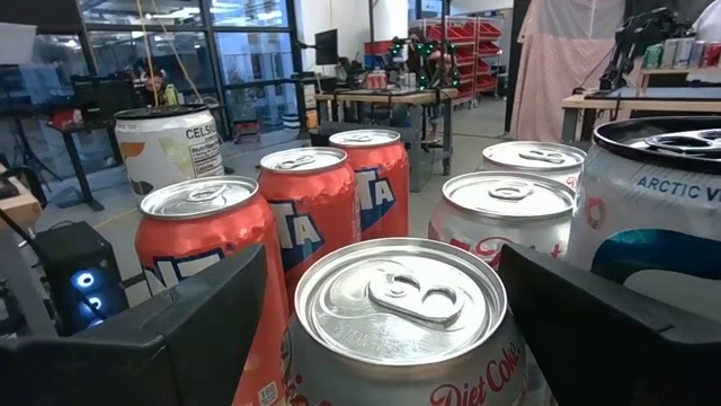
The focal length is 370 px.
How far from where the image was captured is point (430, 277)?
107mm

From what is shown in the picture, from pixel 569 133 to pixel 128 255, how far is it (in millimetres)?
3041

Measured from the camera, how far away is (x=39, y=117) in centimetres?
348.4

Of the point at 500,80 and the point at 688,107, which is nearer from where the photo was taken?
the point at 688,107

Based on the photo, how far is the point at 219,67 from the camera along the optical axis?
4423mm

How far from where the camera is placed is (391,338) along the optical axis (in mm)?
88

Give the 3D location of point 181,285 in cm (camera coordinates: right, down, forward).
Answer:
(-3.7, 1.8, 7.7)

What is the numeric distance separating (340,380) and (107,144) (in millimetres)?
4431

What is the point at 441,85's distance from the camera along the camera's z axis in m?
3.226

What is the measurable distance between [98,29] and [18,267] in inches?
134.93

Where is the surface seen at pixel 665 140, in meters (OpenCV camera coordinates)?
(0.073, -0.014, 0.086)

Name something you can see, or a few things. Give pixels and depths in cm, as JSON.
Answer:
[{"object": "Diet Coke can", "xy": [401, 305], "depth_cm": 9.6}]

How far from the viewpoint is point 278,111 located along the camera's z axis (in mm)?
5105

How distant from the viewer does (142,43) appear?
3.742 meters

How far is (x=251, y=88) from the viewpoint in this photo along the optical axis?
4.816m

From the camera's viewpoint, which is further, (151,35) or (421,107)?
(151,35)

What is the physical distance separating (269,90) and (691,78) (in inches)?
169.47

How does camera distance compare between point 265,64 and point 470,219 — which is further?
point 265,64
